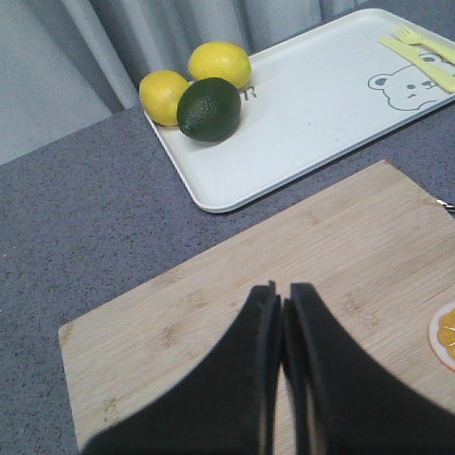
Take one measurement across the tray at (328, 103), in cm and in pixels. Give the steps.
True size ≈ 37.9 cm
Edges: (175, 167), (439, 35)
Apparent size = sqrt((439 - 175)^2 + (167 - 35)^2) = 295 px
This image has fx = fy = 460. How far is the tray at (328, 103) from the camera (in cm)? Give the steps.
Distance = focal length * true size / apparent size = 460 * 37.9 / 295 = 59.1 cm
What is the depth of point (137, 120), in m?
0.63
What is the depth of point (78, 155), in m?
0.59
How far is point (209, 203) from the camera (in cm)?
47.7
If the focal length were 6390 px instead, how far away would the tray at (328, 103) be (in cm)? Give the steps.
Distance = focal length * true size / apparent size = 6390 * 37.9 / 295 = 821.0 cm
